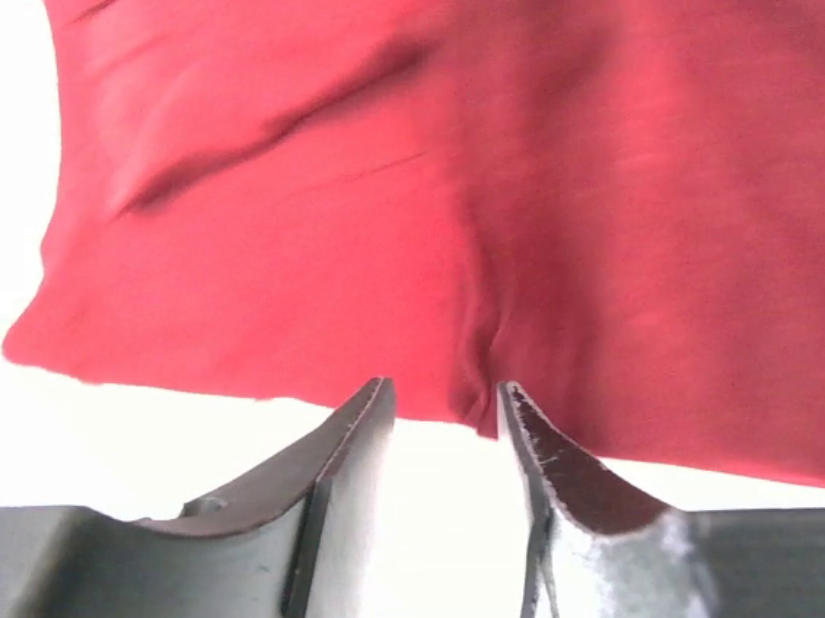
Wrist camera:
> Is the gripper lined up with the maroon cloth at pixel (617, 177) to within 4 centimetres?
nope
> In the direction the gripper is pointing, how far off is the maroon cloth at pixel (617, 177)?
59 millimetres
